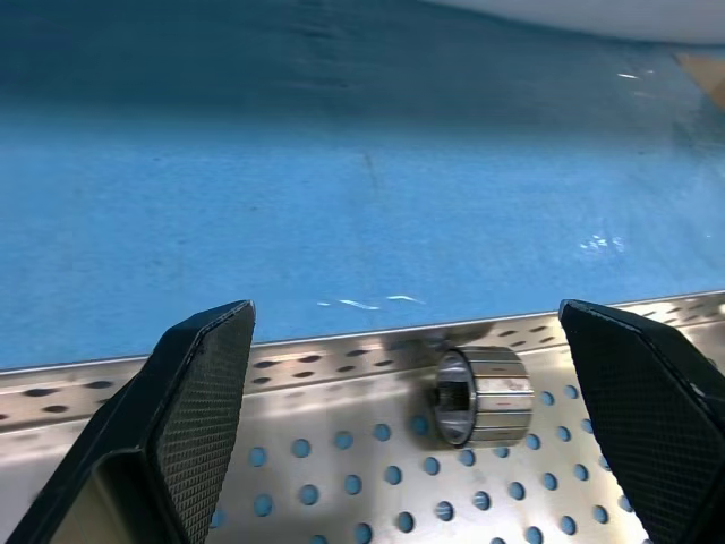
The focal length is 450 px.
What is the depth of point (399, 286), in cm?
19.3
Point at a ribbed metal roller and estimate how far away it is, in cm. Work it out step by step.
Location: (484, 393)
Opposite edges: (483, 347), (483, 445)
Size in pixels = 445 - 347 = 98 px
True size ≈ 3.2 cm
Depth = focal length · true size / size in pixels = 450 · 3.2 / 98 = 14.7 cm
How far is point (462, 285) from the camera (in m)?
0.203
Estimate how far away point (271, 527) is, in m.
0.132
